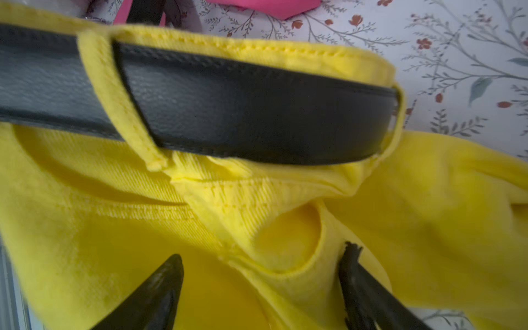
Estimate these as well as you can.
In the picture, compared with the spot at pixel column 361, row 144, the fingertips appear lower.
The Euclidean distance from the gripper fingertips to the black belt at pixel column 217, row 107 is 76 millimetres.
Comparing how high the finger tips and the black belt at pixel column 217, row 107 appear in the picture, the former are lower.
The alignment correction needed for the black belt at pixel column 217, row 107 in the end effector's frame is 17 millimetres to the left and 74 millimetres up.
